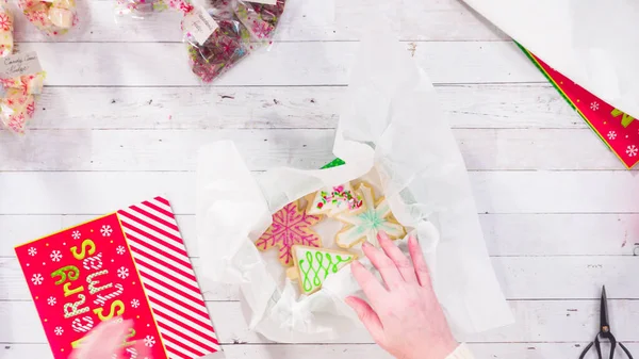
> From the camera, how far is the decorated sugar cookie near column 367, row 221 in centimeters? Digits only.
106
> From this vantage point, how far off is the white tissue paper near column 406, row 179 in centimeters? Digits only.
100
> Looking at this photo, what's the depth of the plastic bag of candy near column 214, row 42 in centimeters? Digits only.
105
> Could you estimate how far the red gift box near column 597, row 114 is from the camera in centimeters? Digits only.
109
